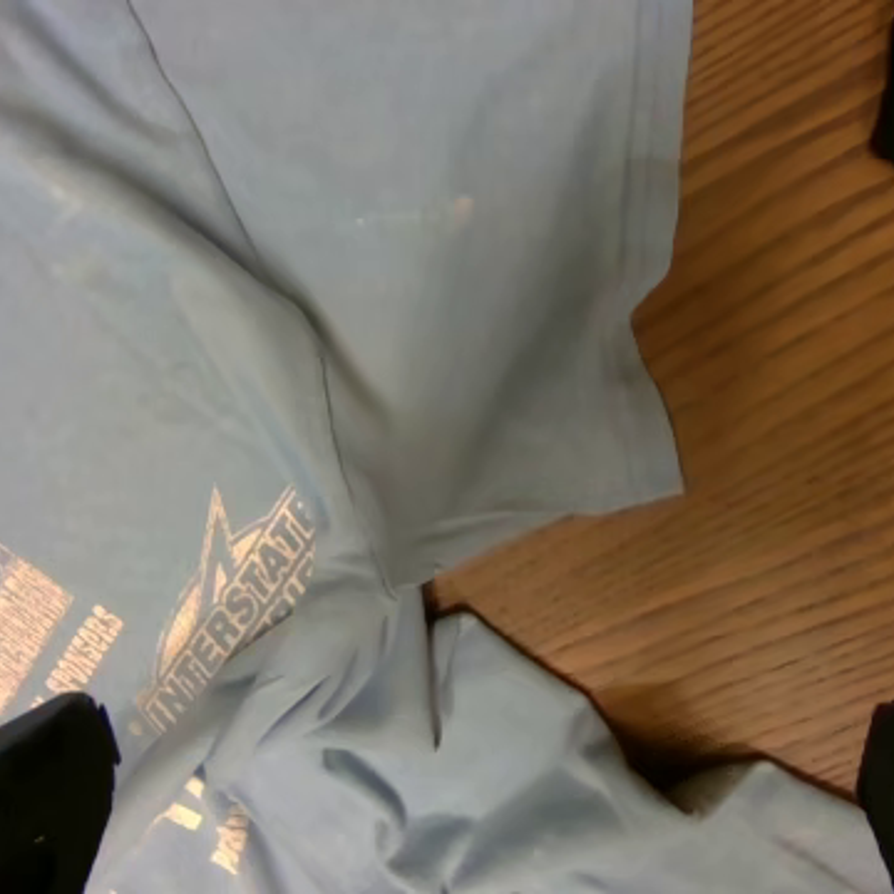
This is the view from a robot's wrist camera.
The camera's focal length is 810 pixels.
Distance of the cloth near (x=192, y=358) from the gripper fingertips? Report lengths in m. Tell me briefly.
The cloth near (x=192, y=358) lies roughly 0.202 m from the fingertips.

